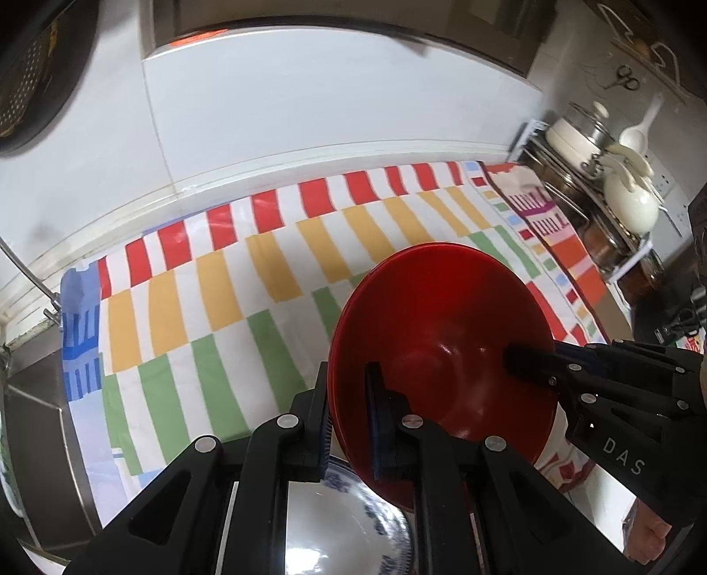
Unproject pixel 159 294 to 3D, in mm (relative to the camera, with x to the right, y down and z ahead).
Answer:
(-231, -7, 270)

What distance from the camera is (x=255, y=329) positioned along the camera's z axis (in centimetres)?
26.9

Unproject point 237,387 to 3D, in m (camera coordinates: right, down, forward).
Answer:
(-0.109, 0.084, 0.237)

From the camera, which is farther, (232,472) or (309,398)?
(309,398)

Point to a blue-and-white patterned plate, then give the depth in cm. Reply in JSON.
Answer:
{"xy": [354, 522], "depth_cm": 17.4}

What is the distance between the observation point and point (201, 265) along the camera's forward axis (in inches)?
11.72

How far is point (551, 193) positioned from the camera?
45.8cm

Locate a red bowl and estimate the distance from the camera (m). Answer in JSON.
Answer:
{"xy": [442, 345], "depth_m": 0.154}

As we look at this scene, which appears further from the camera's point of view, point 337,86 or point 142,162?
point 337,86

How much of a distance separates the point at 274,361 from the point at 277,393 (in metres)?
0.033

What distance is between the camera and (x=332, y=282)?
0.311m

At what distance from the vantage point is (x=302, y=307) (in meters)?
0.289

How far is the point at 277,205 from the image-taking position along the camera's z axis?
1.144 ft

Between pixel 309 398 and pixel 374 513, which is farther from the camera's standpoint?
pixel 374 513

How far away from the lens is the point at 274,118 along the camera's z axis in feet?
0.930

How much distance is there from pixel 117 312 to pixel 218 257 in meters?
0.157

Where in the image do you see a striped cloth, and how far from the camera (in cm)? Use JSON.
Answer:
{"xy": [230, 292], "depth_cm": 28.6}

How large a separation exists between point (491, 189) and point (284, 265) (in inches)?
17.62

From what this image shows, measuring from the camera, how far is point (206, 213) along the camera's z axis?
1.030 feet

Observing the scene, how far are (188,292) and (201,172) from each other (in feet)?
0.539
